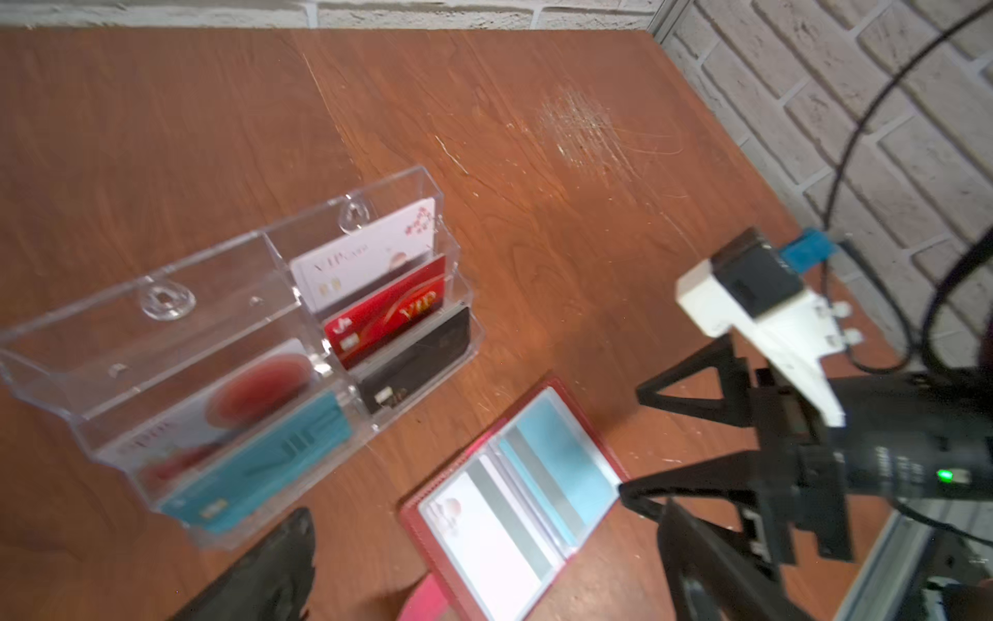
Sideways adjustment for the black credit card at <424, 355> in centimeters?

4.1 left

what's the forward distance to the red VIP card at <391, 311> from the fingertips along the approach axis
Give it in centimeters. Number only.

14.4

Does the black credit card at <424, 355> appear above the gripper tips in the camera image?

yes

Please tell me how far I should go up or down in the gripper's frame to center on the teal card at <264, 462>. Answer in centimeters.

6.1 down

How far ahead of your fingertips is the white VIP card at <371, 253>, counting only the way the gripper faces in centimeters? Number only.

14.1

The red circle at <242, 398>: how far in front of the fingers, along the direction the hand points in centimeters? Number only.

8.4

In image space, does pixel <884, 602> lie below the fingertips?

yes

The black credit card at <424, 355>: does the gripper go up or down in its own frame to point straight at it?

down

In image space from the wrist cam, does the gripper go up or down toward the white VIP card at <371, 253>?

up

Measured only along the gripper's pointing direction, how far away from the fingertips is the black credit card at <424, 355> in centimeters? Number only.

14.4

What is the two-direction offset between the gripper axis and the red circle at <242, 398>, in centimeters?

12.4 left; 2.5 down

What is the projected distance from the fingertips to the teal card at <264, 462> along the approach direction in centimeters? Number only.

7.8

